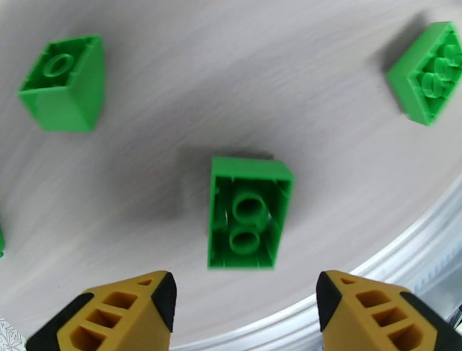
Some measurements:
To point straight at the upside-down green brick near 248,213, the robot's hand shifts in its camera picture up.
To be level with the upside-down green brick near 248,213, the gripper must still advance 2 centimeters.
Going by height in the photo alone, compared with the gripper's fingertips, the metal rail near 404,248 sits higher.
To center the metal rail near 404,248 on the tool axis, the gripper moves 13 centimeters to the right and 4 centimeters down.
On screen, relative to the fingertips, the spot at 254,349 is lower.
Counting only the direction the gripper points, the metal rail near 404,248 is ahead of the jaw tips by 5 centimeters.
